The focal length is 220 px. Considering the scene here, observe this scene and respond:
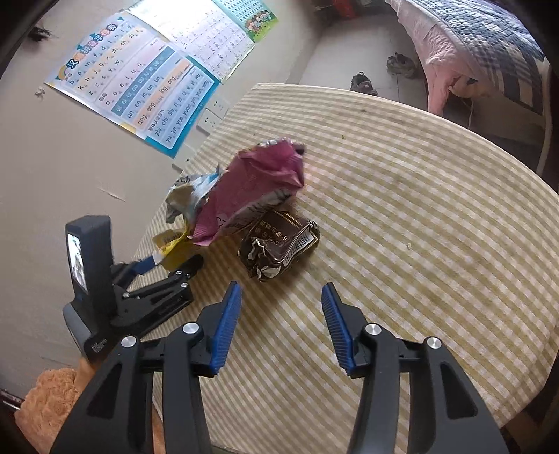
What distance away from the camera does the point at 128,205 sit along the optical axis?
52.8 centimetres

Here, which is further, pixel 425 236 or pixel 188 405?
pixel 425 236

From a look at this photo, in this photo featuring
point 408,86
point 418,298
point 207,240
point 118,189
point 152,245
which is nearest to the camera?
point 418,298

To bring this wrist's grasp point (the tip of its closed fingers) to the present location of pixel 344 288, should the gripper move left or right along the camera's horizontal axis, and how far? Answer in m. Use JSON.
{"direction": "right", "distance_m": 0.047}

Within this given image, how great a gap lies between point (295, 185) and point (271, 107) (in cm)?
19.6

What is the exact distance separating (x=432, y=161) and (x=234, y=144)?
274 mm

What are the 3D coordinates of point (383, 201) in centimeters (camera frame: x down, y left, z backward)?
(-2.7, -8.2, -15.4)

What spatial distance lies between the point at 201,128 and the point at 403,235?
77.2 centimetres

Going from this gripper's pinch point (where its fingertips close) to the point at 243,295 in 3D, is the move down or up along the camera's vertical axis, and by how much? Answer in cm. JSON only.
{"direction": "down", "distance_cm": 2.2}

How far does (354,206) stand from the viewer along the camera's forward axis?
0.167m

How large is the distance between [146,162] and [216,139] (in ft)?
1.212

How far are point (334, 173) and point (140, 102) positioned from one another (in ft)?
2.235

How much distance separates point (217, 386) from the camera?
0.592 ft

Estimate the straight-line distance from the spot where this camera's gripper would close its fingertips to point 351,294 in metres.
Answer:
0.054

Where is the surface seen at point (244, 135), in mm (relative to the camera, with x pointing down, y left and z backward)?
(-153, 54, -299)

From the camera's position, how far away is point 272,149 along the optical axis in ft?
0.534

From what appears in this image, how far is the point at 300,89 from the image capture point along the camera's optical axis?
10.47 inches

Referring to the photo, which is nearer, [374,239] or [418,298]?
[418,298]

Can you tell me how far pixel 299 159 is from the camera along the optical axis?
6.51 inches

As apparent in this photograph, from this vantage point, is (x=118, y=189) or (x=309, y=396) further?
(x=118, y=189)

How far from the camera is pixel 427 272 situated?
4.70 inches

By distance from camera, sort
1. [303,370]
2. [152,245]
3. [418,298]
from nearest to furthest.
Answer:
[418,298] < [303,370] < [152,245]

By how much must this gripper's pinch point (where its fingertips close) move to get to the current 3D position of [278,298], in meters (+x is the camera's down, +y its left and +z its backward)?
(0.018, 0.002, -0.049)

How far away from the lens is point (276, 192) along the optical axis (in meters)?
0.178

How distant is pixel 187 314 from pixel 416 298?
25.0 centimetres

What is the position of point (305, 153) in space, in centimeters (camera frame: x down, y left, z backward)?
(-8.8, -2.7, -21.6)

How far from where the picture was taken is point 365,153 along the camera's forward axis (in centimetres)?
17.5
